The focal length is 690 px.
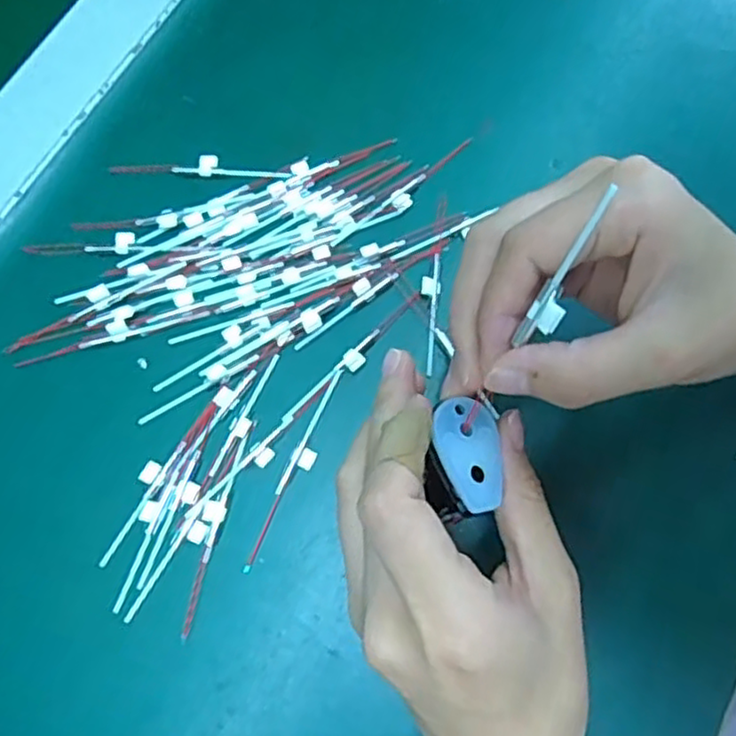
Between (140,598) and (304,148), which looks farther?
(304,148)

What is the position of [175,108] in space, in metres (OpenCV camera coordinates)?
(-0.100, -0.136, 0.362)

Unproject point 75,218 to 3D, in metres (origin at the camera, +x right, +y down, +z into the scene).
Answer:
(-0.143, -0.075, 0.351)

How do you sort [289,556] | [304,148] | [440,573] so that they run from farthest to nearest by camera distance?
1. [304,148]
2. [289,556]
3. [440,573]

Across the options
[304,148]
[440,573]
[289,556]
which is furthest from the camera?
[304,148]

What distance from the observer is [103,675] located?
0.32m

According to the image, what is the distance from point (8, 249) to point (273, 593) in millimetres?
207

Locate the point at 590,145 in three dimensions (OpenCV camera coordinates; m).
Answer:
(0.117, -0.117, 0.345)

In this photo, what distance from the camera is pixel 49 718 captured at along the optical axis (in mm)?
316

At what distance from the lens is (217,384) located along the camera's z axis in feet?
1.08

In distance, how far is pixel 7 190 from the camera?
35.9 cm

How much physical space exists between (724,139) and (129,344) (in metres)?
0.32

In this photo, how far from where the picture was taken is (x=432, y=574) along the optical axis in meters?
0.19

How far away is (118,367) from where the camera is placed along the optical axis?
337mm

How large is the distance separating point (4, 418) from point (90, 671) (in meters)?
0.12

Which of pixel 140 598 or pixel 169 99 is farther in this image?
pixel 169 99

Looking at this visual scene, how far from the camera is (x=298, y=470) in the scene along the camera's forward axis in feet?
1.05

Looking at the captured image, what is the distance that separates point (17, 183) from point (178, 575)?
208 millimetres

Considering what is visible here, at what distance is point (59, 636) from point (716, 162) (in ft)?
1.25

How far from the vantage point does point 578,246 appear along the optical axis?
19.3cm

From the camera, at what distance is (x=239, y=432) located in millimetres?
325

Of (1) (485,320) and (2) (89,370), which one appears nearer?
(1) (485,320)

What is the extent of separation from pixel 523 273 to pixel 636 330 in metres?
0.04
